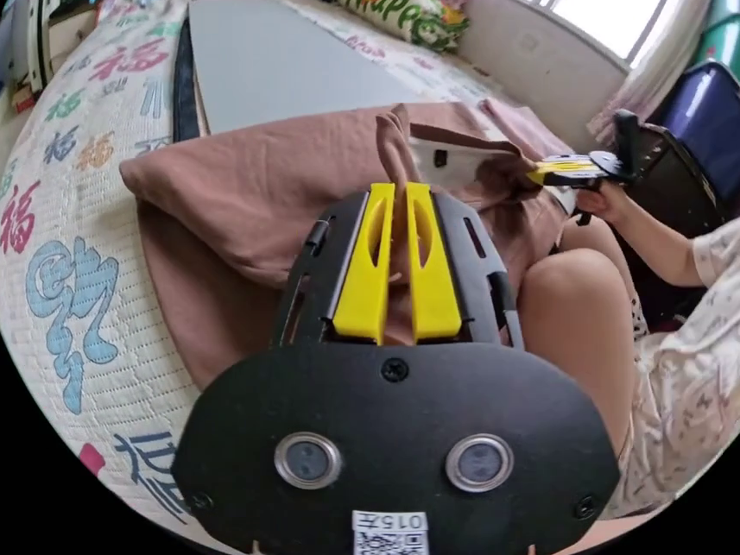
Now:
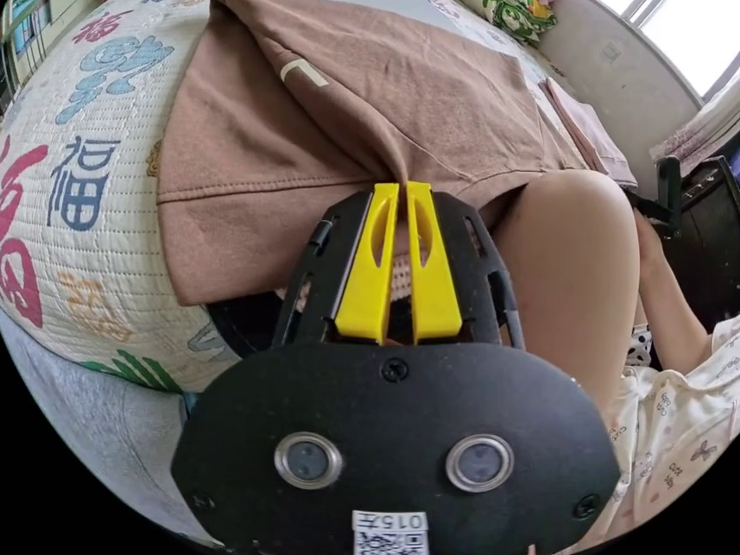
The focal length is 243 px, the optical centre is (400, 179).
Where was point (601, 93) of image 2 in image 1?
[528, 83]
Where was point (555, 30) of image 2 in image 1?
[471, 32]
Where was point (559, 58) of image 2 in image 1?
[480, 58]
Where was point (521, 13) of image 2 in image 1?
[437, 25]
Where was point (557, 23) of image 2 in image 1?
[471, 25]
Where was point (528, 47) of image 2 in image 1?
[448, 56]
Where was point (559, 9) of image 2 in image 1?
[470, 9]
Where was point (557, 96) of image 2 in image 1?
[498, 113]
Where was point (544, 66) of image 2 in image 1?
[468, 73]
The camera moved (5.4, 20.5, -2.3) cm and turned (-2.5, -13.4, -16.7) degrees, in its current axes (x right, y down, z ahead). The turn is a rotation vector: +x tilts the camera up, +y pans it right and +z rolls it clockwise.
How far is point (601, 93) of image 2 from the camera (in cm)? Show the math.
Match in image 1: (528, 83)
Lens distortion: too large to triangulate
Depth: about 147.3 cm
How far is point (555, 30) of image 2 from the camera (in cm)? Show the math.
Match in image 1: (471, 32)
Lens distortion: too large to triangulate
Depth: about 169.0 cm
